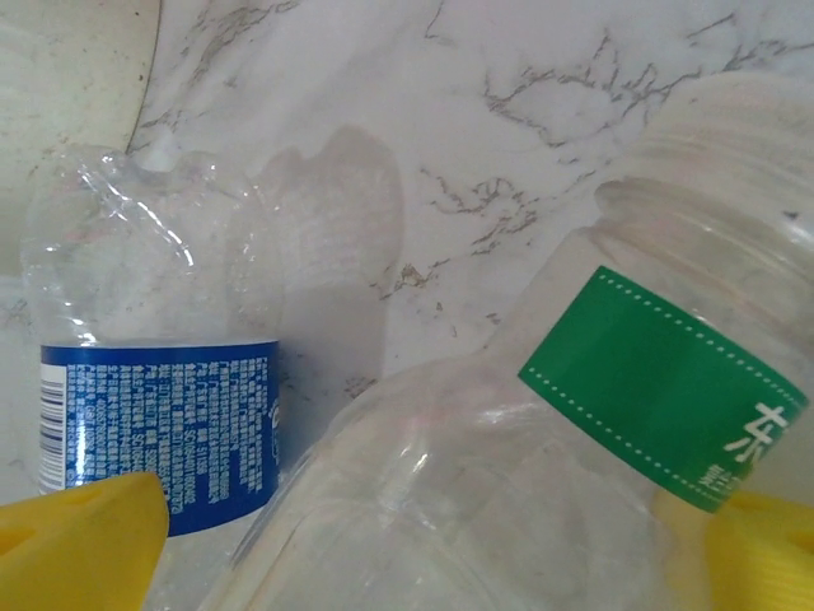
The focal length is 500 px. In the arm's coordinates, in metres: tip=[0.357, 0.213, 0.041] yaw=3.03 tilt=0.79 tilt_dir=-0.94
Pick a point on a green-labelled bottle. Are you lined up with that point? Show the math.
Green-labelled bottle: pixel (509, 484)
Going straight down, the gripper lands at: (457, 485)
Gap right in the picture: about 0.011 m
Gap up in the picture: about 0.000 m
Picture right, in the arm's axes = (cos(yaw), sin(yaw)) = (cos(3.03), sin(3.03)) = (-0.994, 0.111)
Picture up, in the arm's axes = (-sin(yaw), cos(yaw)) = (-0.111, -0.994)
Move = gap right * picture right + gap up * picture up = 0.011 * (-0.994, 0.111) + 0.000 * (-0.111, -0.994) = (-0.011, 0.001) m
New position = tip + move = (0.357, 0.213) + (-0.011, 0.001) = (0.346, 0.214) m
Length of the move = sqrt((-0.011)^2 + 0.001^2) = 0.011 m
Lined up (within 0.02 m)? 0.011 < 0.02, so yes
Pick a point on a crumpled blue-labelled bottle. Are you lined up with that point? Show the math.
Crumpled blue-labelled bottle: pixel (153, 395)
Going straight down, the gripper lands at: (457, 485)
Gap right in the picture: about -0.052 m
Gap up in the picture: about 0.018 m
Picture right, in the arm's axes = (cos(yaw), sin(yaw)) = (cos(3.03), sin(3.03)) = (-0.994, 0.111)
Picture up, in the arm's axes = (-sin(yaw), cos(yaw)) = (-0.111, -0.994)
Move = gap right * picture right + gap up * picture up = -0.052 * (-0.994, 0.111) + 0.018 * (-0.111, -0.994) = (0.050, -0.024) m
New position = tip + move = (0.357, 0.213) + (0.050, -0.024) = (0.407, 0.189) m
Length of the move = sqrt(0.050^2 + (-0.024)^2) = 0.055 m
Lined up (within 0.02 m)? 0.055 >= 0.02, so no
